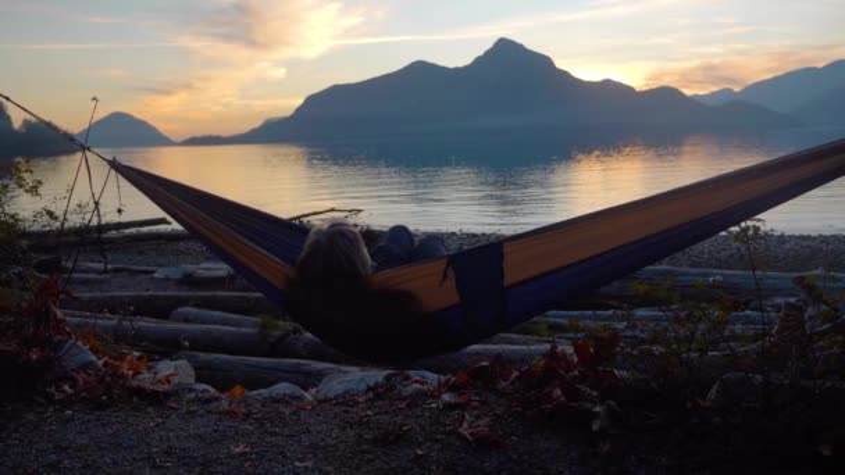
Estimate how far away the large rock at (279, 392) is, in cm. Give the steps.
Endpoints: (246, 394), (310, 395)
Actual span ≈ 28.3 cm
Span in pixels = sqrt((310 - 246)^2 + (395 - 394)^2) = 64 px
Focal length ≈ 720 px
Distance from the camera = focal length * actual span / span in pixels = 720 * 28.3 / 64 = 318.4 cm
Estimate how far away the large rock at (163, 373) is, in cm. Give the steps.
Endpoints: (132, 380), (195, 378)
Actual span ≈ 28.8 cm
Span in pixels = sqrt((195 - 132)^2 + (380 - 378)^2) = 63 px
Distance from the camera = focal length * actual span / span in pixels = 720 * 28.8 / 63 = 329.1 cm
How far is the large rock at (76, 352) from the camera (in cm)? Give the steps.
Endpoints: (57, 357), (98, 357)
Actual span ≈ 17.4 cm
Span in pixels = 98 - 57 = 41 px
Distance from the camera = focal length * actual span / span in pixels = 720 * 17.4 / 41 = 305.6 cm
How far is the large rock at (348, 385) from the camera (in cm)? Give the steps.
Endpoints: (316, 387), (394, 373)
Actual span ≈ 35.3 cm
Span in pixels = sqrt((394 - 316)^2 + (387 - 373)^2) = 79 px
Distance from the camera = focal length * actual span / span in pixels = 720 * 35.3 / 79 = 321.7 cm
